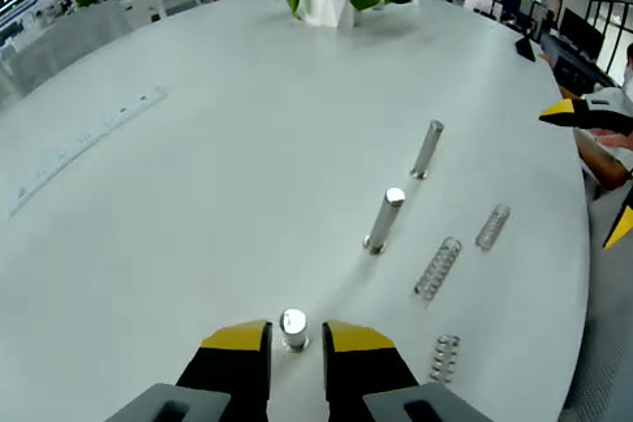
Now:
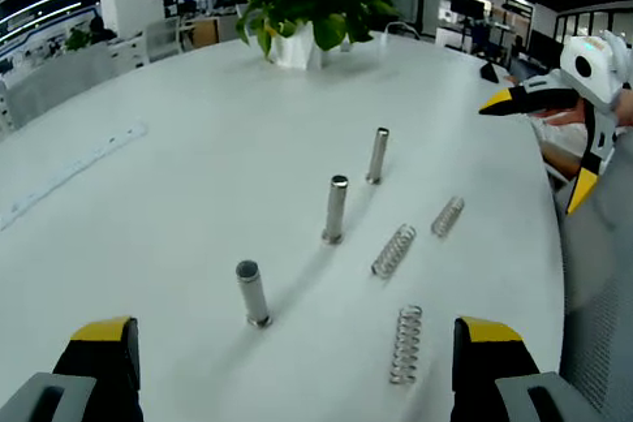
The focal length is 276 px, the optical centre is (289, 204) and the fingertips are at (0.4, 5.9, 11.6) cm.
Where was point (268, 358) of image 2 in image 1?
[307, 384]
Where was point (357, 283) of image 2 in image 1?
[399, 303]
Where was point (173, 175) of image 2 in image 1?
[194, 153]
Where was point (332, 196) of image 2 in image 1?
[384, 211]
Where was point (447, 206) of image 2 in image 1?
[492, 215]
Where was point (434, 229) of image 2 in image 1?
[478, 242]
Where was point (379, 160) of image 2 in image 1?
[428, 157]
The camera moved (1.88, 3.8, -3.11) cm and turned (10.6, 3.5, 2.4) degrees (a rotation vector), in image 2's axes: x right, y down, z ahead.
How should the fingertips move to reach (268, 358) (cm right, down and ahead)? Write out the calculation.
Match in image 1: (307, 384)
Lens distortion: too large to triangulate
Depth by eye ≈ 15.0 cm
Right of the camera ≈ -1.3 cm
Down from the camera ≈ 9.5 cm
From the fingertips = (right, down, depth) − fingertips = (-1.3, 9.5, 15.0) − (0.4, 5.9, 11.6) = (-1.7, 3.6, 3.4) cm
Between the fingers? no
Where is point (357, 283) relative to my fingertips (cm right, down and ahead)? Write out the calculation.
Match in image 1: (399, 303)
Lens distortion: too large to triangulate
Depth by eye ≈ 19.0 cm
Right of the camera ≈ 4.9 cm
Down from the camera ≈ 5.7 cm
From the fingertips = (right, down, depth) − fingertips = (4.9, 5.7, 19.0) − (0.4, 5.9, 11.6) = (4.5, -0.2, 7.4) cm
Between the fingers? no
